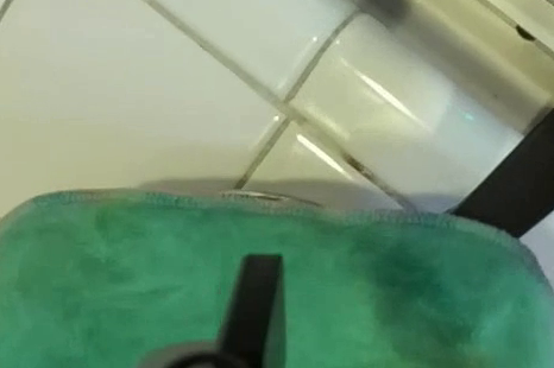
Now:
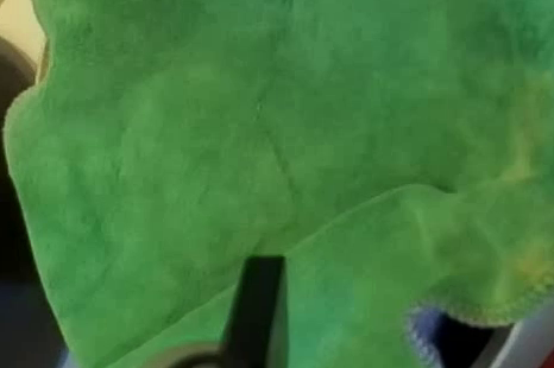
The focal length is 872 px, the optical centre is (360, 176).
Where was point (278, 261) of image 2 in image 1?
on the gripper
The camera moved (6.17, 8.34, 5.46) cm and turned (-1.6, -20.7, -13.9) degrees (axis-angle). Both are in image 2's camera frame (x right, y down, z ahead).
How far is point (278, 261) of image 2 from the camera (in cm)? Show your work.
In image 1: it moves with the camera, so can't triangulate
Depth by eye ≈ 15.0 cm
